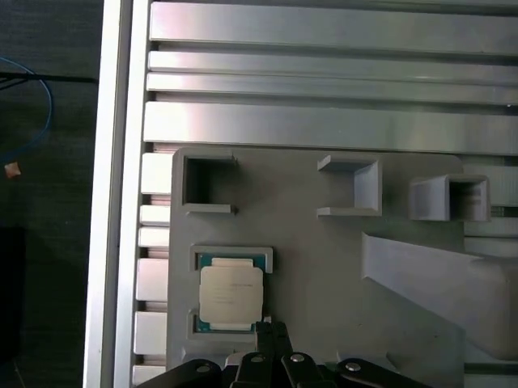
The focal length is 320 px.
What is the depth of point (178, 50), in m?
0.252
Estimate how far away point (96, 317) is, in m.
0.237
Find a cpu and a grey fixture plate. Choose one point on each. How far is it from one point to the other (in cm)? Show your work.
Cpu: pixel (231, 297), depth ≈ 21.7 cm
Grey fixture plate: pixel (324, 266), depth ≈ 23.4 cm
Difference across the image ≈ 6.9 cm
Depth difference = 23.4 - 21.7 = 1.7 cm
Straight-line distance = √(difference across the image² + depth difference²) = √(6.9² + 1.7²) = 7.1 cm
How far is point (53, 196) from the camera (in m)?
1.094
